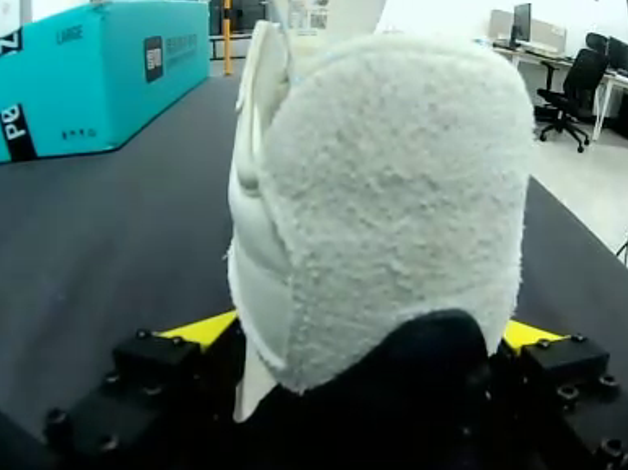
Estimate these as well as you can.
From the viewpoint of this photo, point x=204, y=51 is 56.7 centimeters away.
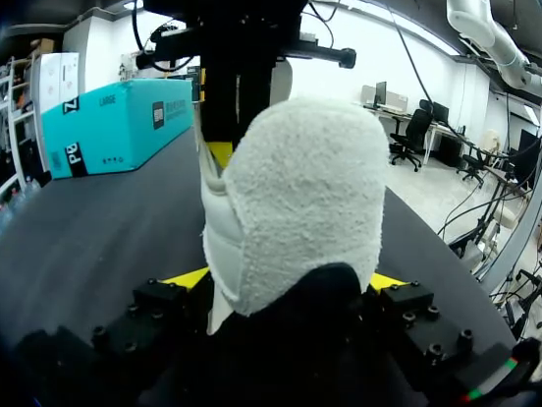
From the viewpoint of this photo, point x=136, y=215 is 19.4 centimeters away.
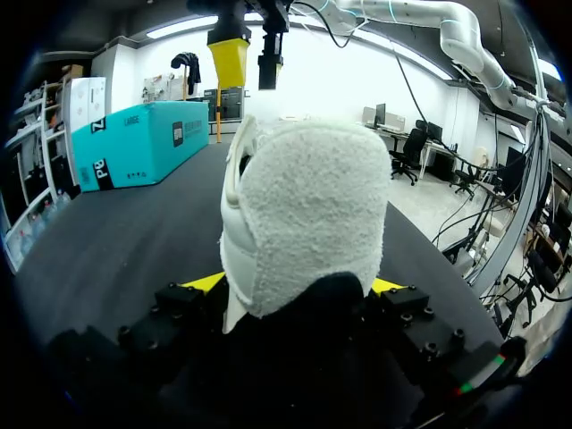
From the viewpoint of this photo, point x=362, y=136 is 5.1 centimeters away.
